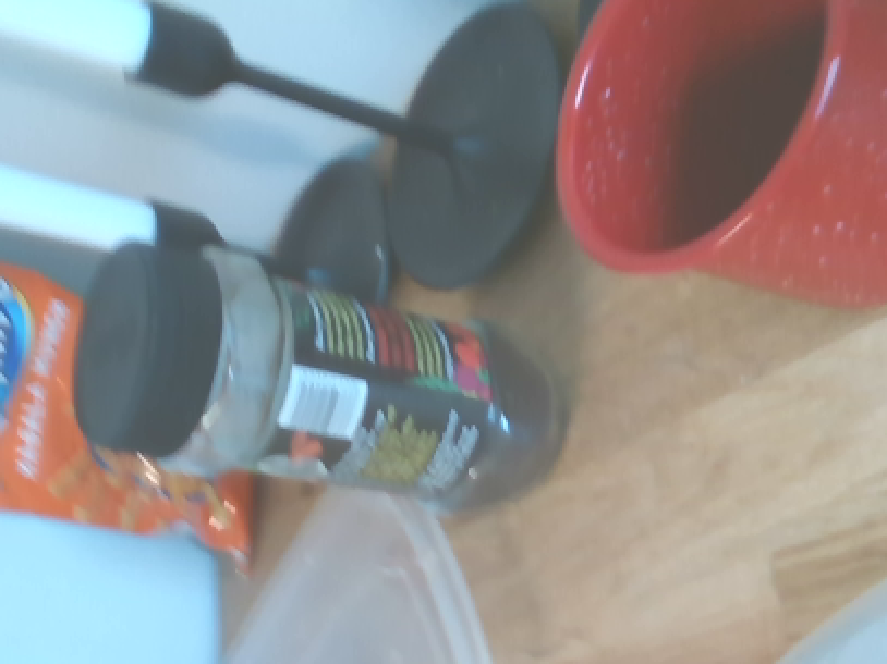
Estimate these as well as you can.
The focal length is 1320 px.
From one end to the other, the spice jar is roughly 16.1 centimeters.
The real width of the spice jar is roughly 5.9 centimeters.
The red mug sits 37.1 centimeters from the camera.
